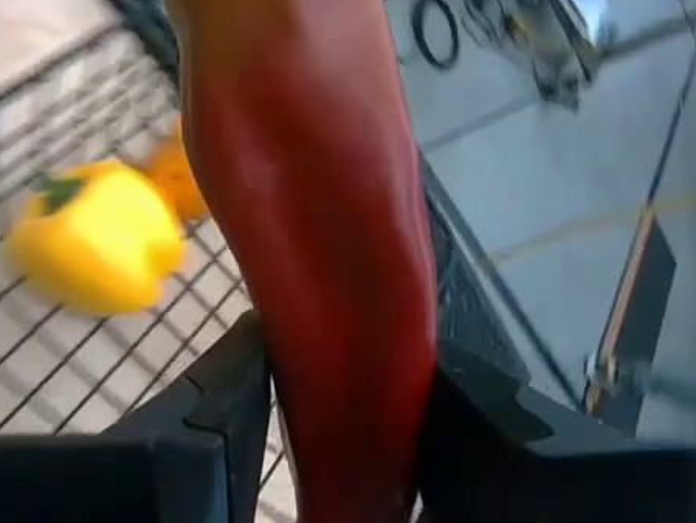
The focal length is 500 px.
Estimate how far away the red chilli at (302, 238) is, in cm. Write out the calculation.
Real span ≈ 3.2 cm
Edges: (233, 254), (426, 211)
Apparent span = √((426 - 233)² + (254 - 211)²) = 198 px
Distance from the camera = focal length · real span / apparent span = 500 · 3.2 / 198 = 8.1 cm
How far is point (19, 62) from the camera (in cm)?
29.9
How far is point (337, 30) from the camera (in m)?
0.073
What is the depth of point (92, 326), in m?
0.306
